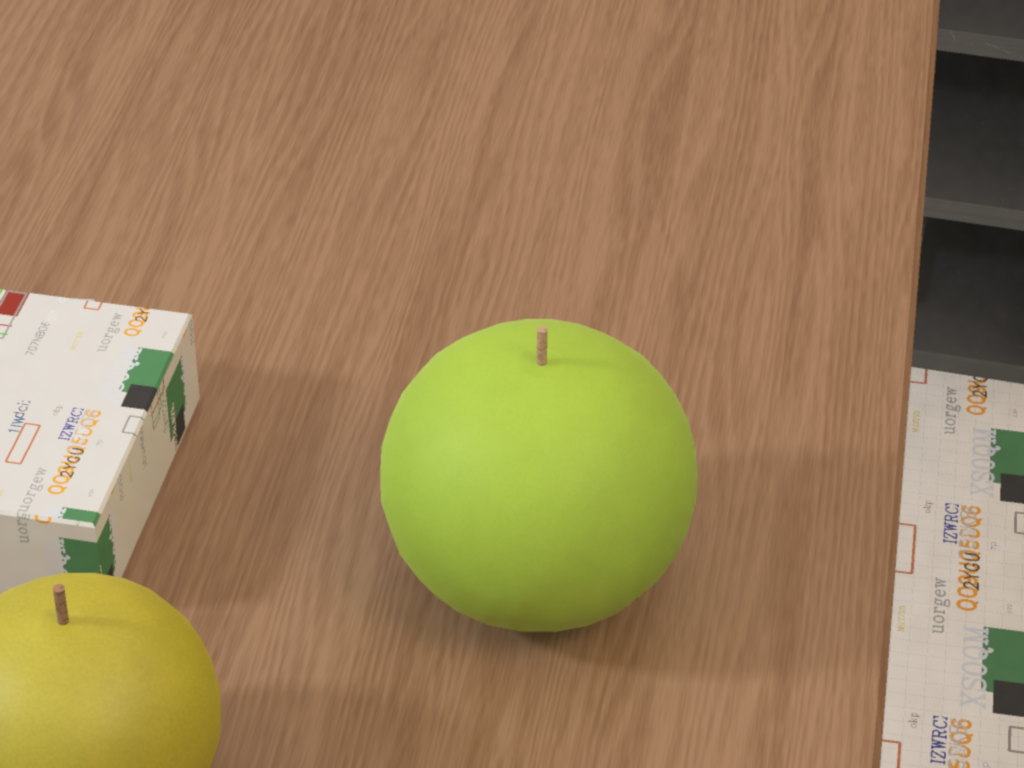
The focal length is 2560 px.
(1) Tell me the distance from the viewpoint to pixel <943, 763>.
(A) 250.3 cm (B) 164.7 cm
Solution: B
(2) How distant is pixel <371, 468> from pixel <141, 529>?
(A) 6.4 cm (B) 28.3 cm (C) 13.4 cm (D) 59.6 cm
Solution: A
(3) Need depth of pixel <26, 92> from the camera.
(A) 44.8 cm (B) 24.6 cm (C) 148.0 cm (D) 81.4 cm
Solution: D
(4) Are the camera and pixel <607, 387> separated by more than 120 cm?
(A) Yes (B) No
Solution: B
